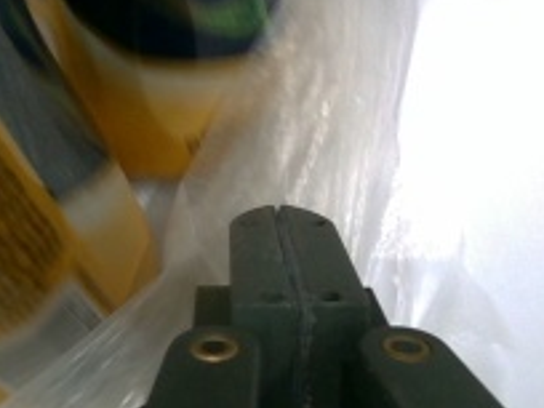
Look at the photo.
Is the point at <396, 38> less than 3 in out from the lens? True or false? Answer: false
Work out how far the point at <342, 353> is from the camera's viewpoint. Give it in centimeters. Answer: around 8.0 cm
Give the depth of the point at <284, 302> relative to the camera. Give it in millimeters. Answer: around 79 mm
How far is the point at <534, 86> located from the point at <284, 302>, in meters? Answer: around 0.104 m
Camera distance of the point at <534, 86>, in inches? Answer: around 5.9 in
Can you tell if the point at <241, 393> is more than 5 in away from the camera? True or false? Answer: false
